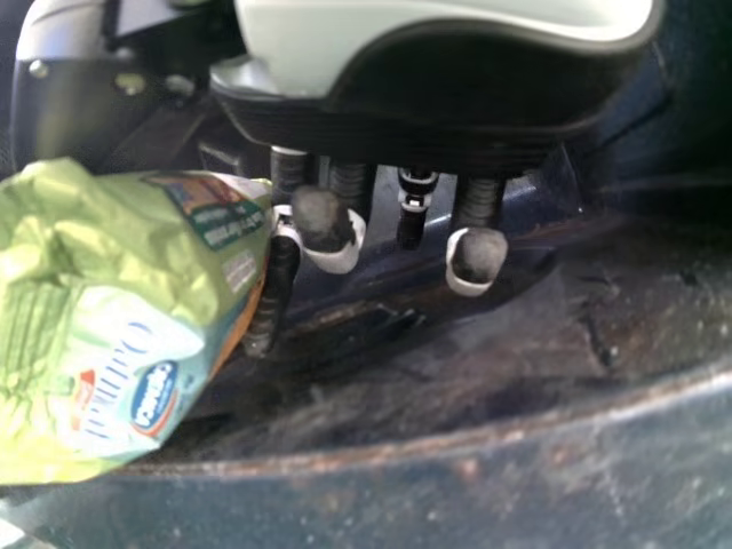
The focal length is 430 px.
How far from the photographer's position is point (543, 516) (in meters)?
0.05

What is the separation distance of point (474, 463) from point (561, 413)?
0.01 meters

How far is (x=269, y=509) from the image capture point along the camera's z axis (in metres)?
0.06

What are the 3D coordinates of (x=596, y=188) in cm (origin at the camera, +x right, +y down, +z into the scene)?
(12.2, -4.9, 24.5)

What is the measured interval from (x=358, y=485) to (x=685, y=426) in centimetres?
4.6

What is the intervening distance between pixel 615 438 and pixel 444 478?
2.3 cm

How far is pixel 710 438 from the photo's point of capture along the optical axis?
4.2cm

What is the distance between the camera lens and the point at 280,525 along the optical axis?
63mm

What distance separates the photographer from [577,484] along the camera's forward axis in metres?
0.05

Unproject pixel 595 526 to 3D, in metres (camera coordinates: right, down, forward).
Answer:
(0.026, 0.035, 0.048)

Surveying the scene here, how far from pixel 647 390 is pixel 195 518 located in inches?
3.21

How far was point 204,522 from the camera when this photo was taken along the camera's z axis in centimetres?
6.9

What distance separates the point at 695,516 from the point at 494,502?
0.03 m

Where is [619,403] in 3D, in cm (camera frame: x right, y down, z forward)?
(2.8, 1.7, 4.8)

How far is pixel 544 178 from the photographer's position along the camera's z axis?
1.055ft

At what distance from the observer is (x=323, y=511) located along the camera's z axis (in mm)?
60

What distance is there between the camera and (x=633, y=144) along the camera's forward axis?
0.15m
